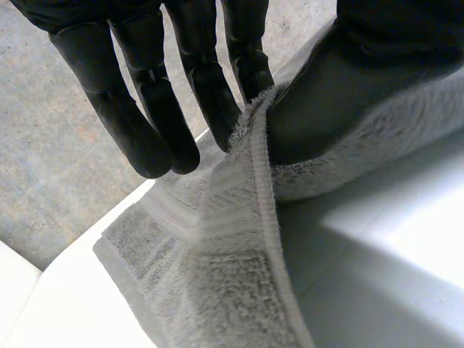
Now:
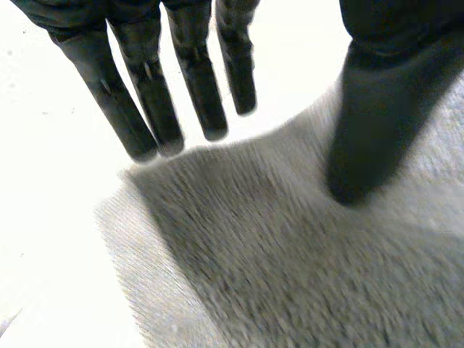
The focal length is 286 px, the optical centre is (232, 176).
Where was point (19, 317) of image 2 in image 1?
[62, 253]
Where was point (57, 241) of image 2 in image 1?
[92, 205]
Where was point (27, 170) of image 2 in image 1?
[78, 153]
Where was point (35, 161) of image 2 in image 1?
[84, 147]
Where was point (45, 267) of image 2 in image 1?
[81, 222]
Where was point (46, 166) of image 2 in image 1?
[90, 152]
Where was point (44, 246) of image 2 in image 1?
[83, 207]
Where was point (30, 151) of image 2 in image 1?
[81, 140]
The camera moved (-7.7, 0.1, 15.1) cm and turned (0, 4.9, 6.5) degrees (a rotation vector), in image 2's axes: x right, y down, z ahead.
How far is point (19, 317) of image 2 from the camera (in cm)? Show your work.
In image 1: (62, 253)
Lens distortion: small
Without the rotation = (62, 253) rotated by (0, -4.9, -6.5) degrees = (38, 279)
Disparity in y = 279 - 317 = -38 px
Pixels from centre = 279 - 176 = 103 px
Depth = (focal length × move down - pixels from centre × move ahead) / disparity = (286 × 0.1 - 103 × 15.1) / (-38) = (28.6 - 1555.3) / (-38) = -1526.7 / (-38) = 40.2 cm
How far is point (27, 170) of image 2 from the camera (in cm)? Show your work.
In image 1: (78, 153)
Lens distortion: small
Without the rotation = (78, 153) rotated by (0, -4.9, -6.5) degrees = (43, 172)
Disparity in x = 43 - 27 = 16 px
Pixels from centre = 43 - 232 = -189 px
Depth = (focal length × move right - pixels from centre × move ahead) / disparity = (286 × (-7.7) - (-189) × 15.1) / 16 = (-2202.2 - (-2853.9)) / 16 = 651.7 / 16 = 40.7 cm
